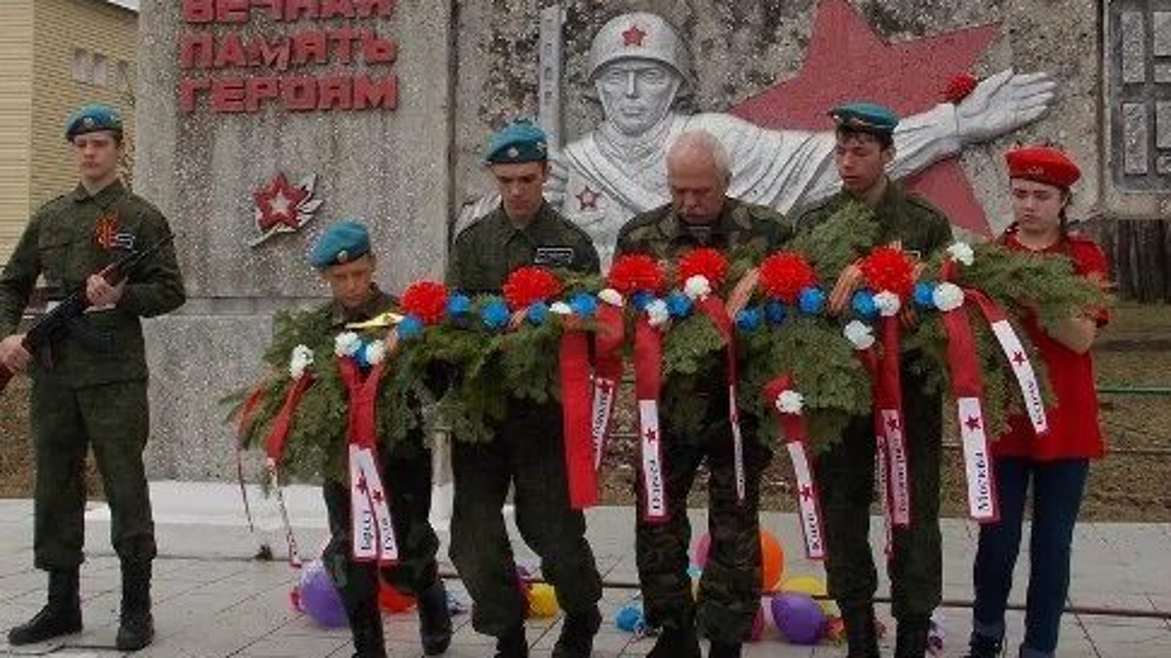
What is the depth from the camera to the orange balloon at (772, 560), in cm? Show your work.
Edge pixels: (769, 530), (771, 591)
Actual size across the line of sight ≈ 24.4 cm
Size in pixels = sqrt((771 - 769)^2 + (591 - 530)^2) = 61 px
Focal length ≈ 1340 px
Distance from the camera = focal length * actual size / size in pixels = 1340 * 24.4 / 61 = 536.0 cm
